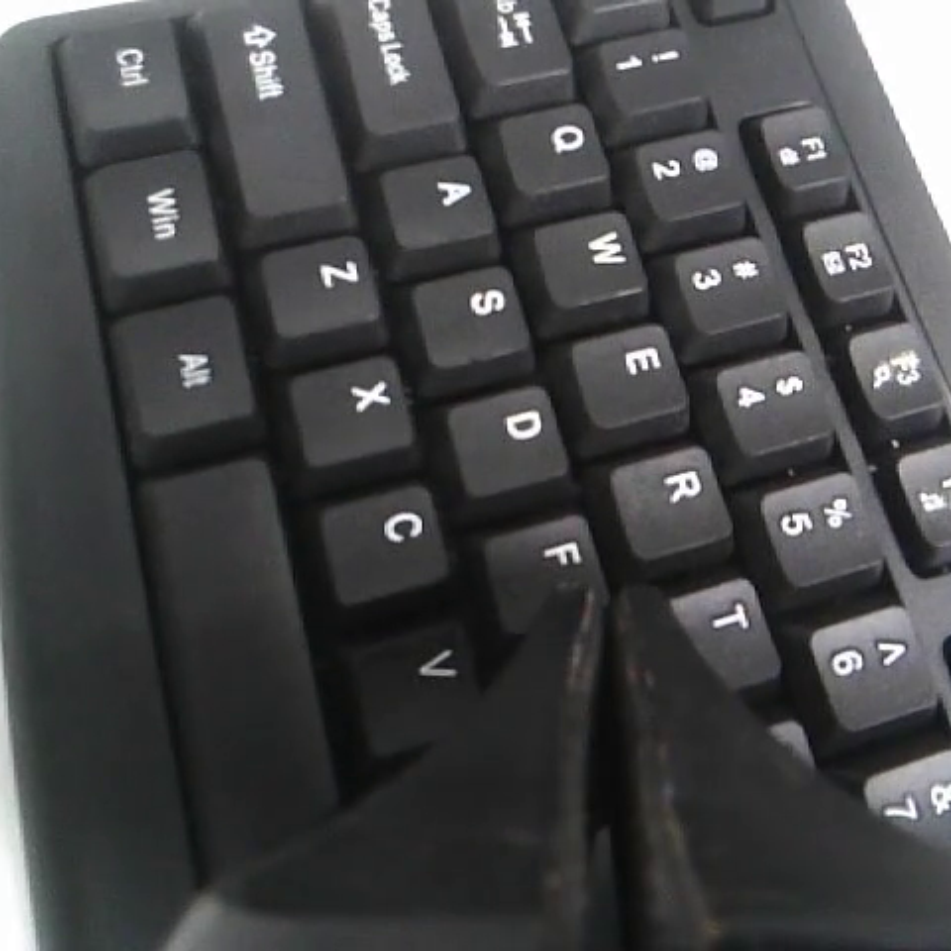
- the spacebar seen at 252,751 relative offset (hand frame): left 43 mm / down 3 mm / back 3 mm
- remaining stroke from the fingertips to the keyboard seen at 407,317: 33 mm
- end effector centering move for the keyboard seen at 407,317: left 27 mm / up 41 mm
